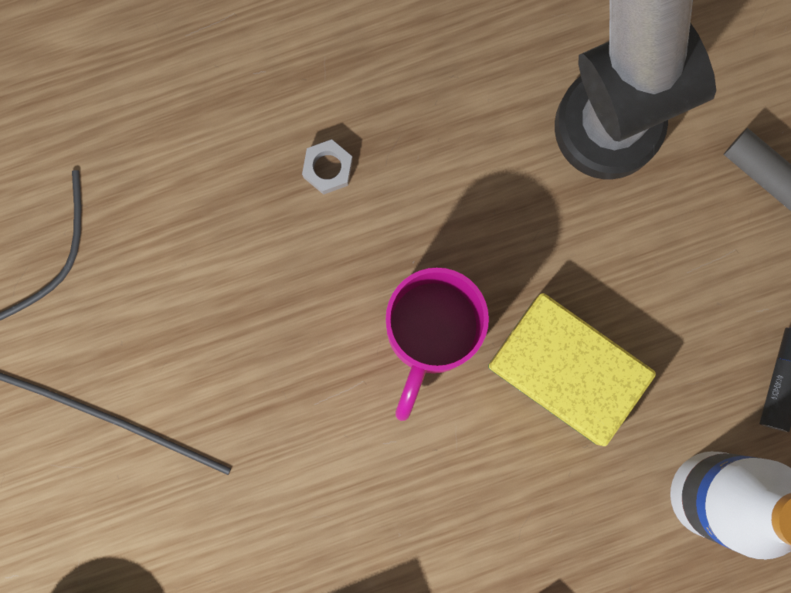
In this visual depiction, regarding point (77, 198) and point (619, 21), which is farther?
point (77, 198)

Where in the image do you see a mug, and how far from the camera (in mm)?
[434,326], 1018 mm

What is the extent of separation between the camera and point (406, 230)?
1.027m

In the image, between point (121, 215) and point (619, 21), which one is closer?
point (619, 21)

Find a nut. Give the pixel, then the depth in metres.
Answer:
[320, 152], 1.014 metres

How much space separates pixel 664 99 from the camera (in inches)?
33.42

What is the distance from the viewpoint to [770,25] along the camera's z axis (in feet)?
3.405

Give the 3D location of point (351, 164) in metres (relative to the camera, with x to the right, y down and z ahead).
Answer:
(-0.031, -0.093, 1.030)

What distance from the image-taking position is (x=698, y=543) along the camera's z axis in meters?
1.011

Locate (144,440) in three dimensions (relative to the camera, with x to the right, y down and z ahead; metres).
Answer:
(-0.176, 0.101, 1.016)

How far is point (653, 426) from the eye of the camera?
1.017 metres

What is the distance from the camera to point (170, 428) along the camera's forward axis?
1.017 m

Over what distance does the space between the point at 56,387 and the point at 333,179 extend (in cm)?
24.4

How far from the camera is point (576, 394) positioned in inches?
38.66

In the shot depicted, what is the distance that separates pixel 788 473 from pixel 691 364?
169mm

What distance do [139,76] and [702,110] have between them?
40.2cm

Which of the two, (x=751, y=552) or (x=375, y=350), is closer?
(x=751, y=552)

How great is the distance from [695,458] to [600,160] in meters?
0.215

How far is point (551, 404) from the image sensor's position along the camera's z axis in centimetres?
98.2
